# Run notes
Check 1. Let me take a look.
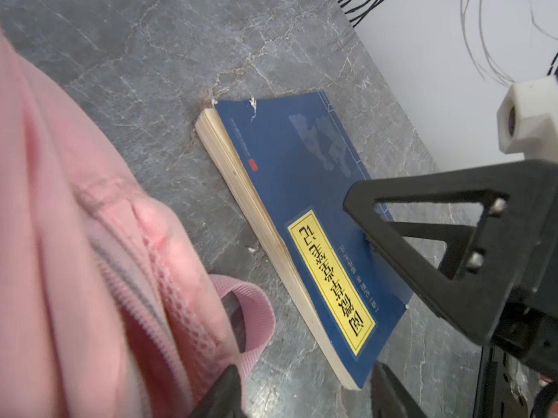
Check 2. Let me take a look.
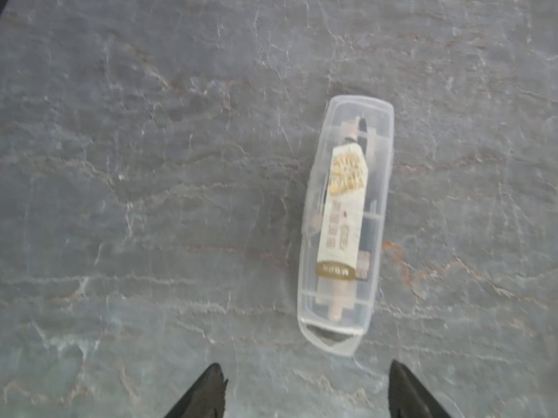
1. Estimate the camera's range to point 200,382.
82 mm
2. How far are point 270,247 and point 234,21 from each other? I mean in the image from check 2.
142 mm
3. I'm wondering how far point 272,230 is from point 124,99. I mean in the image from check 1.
105 mm
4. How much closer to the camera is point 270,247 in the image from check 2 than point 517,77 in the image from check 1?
139 mm
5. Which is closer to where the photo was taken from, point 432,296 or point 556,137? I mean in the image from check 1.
point 432,296
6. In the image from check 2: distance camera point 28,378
151 mm
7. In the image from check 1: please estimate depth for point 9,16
145 mm
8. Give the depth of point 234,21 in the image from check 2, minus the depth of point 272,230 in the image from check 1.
27 mm
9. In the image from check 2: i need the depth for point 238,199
167 mm
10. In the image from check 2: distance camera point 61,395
150 mm
